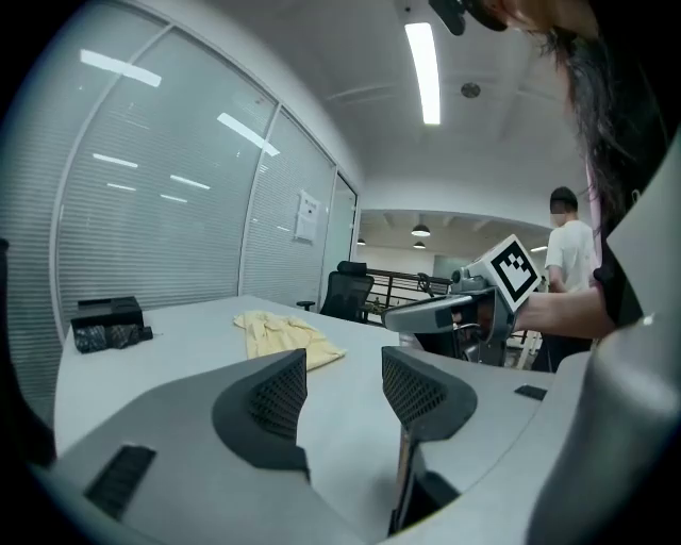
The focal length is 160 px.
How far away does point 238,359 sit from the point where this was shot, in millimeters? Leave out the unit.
368

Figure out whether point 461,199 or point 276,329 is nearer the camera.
point 276,329

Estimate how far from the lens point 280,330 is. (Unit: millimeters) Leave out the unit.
551

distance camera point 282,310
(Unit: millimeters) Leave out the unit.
848

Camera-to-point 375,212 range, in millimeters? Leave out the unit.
2848

